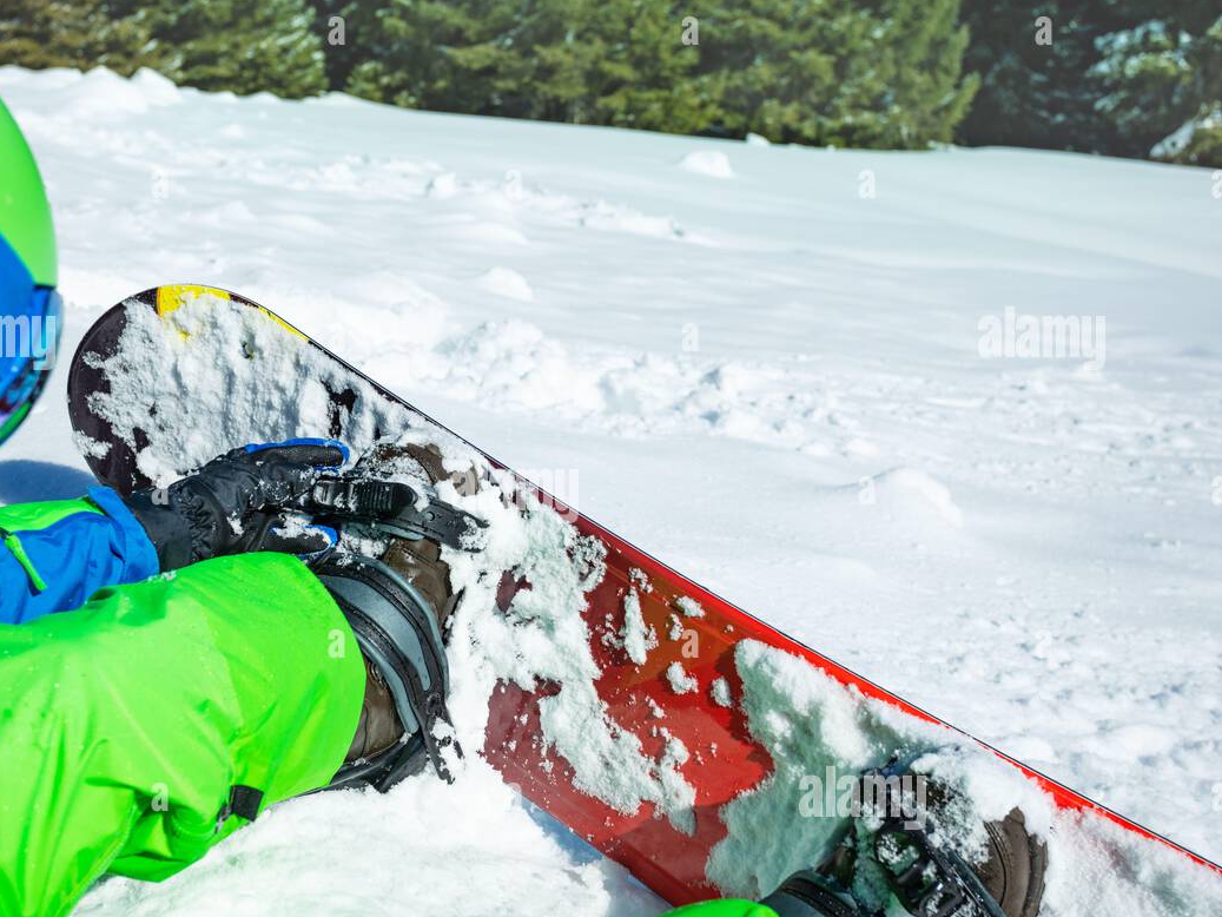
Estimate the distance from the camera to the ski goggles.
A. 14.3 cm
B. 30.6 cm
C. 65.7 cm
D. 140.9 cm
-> C. 65.7 cm
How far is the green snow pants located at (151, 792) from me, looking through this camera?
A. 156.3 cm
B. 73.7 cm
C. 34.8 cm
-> B. 73.7 cm
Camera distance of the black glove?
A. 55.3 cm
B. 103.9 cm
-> B. 103.9 cm
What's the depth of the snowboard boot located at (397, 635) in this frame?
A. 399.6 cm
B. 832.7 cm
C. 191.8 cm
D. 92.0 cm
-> D. 92.0 cm
